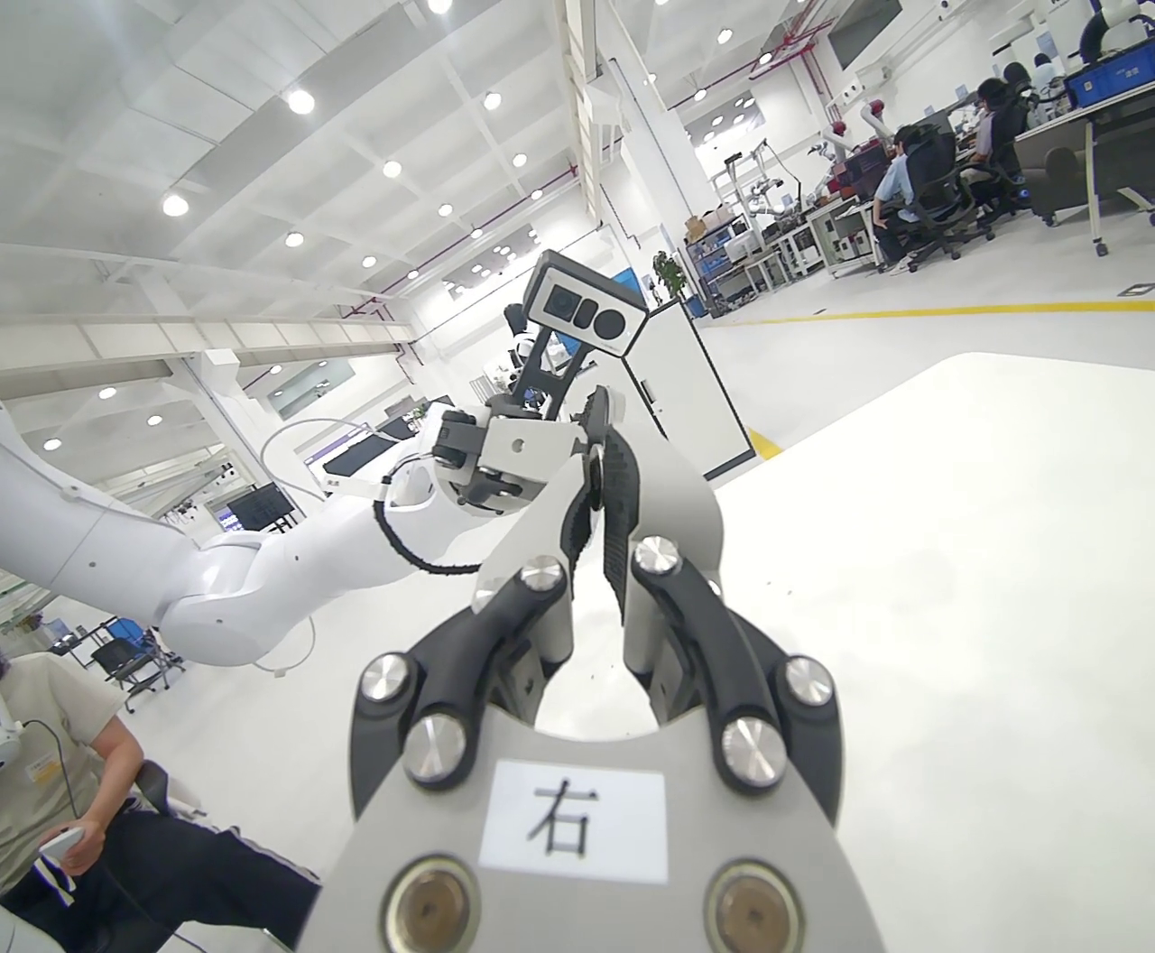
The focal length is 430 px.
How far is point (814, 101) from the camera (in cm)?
554.0
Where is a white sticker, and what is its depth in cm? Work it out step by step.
Position in the image: (555, 818)
Edge pixels: (487, 814), (666, 829)
Apparent size = √((666 - 487)² + (829 - 814)²) = 180 px
Physical size ≈ 2.4 cm
Depth = focal length · physical size / apparent size = 430 · 2.4 / 180 = 5.7 cm
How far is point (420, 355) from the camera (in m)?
6.145
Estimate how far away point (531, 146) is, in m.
5.199
